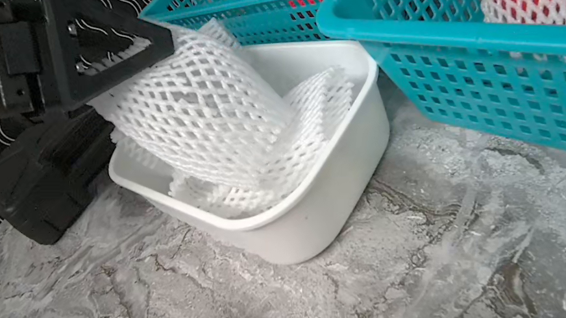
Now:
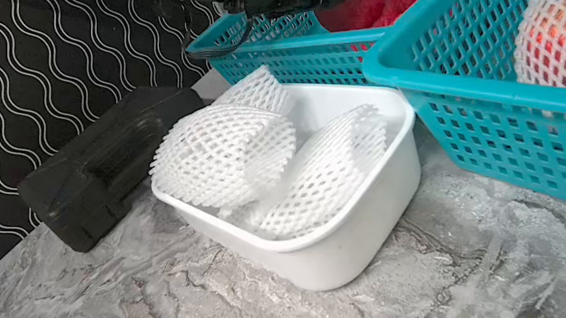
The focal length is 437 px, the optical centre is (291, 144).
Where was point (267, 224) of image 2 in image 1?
[231, 201]
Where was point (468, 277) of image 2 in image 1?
[442, 235]
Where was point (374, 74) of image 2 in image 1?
[329, 27]
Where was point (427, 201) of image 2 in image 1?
[398, 158]
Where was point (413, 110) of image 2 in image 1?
[375, 63]
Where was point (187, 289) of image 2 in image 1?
[158, 273]
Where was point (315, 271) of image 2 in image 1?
[284, 245]
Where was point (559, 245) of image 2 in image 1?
[534, 193]
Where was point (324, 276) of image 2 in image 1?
[294, 248]
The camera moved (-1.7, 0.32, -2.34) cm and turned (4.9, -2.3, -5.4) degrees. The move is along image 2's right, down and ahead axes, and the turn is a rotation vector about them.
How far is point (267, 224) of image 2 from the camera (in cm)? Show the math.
Same point in image 1: (231, 201)
Lens distortion: small
Without the rotation = (231, 201) rotated by (-4.9, 2.3, 5.4) degrees = (241, 234)
Parallax in x = 241 − 267 = -26 px
Pixels from centre = 241 − 291 = -50 px
Depth = (focal length × move right − pixels from centre × move ahead) ÷ parallax = (437 × (-1.7) − (-50) × (-2.34)) ÷ (-26) = (-742.9 − 117) ÷ (-26) = -859.9 ÷ (-26) = 33.1 cm
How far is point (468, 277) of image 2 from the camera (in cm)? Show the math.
Same point in image 1: (442, 235)
Lens distortion: small, but non-square pixels can throw off triangulation
Depth ≈ 27.5 cm
